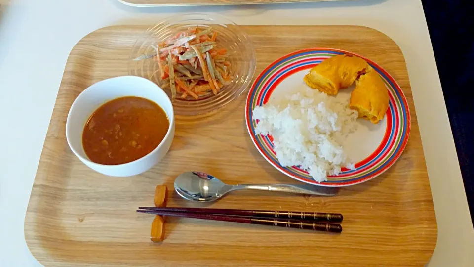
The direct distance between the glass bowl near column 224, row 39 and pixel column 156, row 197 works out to 23.8 cm.
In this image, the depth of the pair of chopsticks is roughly 52.0 cm.
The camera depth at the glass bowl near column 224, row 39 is 64.6 cm.
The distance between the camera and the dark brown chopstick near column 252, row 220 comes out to 51.6 cm.
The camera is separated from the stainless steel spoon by 53.7 cm.
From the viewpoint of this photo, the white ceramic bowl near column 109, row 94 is 55.4 cm away.
